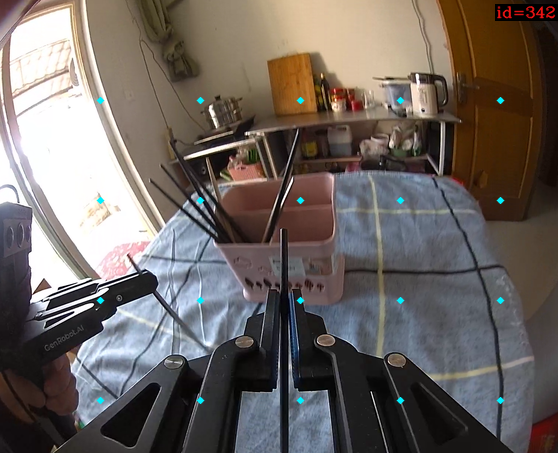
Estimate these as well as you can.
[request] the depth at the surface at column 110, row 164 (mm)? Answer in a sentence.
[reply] The distance between the lens and the surface at column 110, row 164 is 1230 millimeters.
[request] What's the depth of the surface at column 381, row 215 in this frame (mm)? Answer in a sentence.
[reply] From the look of it, the surface at column 381, row 215 is 401 millimeters from the camera.
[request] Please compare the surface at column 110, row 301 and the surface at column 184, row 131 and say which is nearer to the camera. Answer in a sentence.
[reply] Of the surface at column 110, row 301 and the surface at column 184, row 131, the camera is closer to the surface at column 110, row 301.
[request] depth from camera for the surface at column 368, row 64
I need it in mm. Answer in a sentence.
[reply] In camera coordinates, the surface at column 368, row 64 has a depth of 1137 millimeters.
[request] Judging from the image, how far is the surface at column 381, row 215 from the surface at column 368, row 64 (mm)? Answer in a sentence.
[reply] The actual distance between the surface at column 381, row 215 and the surface at column 368, row 64 is close to 1349 millimeters.
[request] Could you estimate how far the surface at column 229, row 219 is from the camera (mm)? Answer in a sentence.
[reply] From the look of it, the surface at column 229, row 219 is 292 millimeters from the camera.
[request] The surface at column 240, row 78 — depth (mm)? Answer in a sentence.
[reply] From where the picture was taken, the surface at column 240, row 78 is about 1442 millimeters away.
